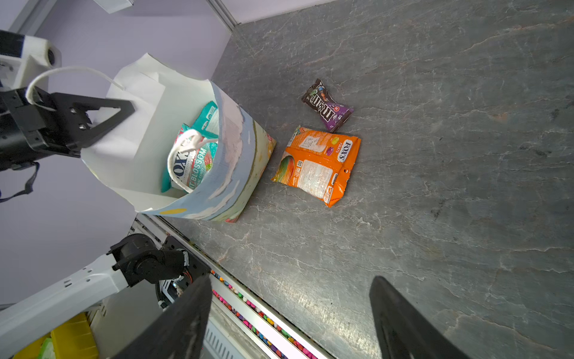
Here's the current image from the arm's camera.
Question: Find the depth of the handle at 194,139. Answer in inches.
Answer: About 13.6 in

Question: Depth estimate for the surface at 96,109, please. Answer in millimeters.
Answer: About 278 mm

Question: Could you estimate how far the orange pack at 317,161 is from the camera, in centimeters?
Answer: About 38.3 cm

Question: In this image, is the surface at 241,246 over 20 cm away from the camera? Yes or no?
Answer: Yes

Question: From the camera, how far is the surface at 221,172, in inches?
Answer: About 11.6 in

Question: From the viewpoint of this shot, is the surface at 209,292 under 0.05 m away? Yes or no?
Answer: No

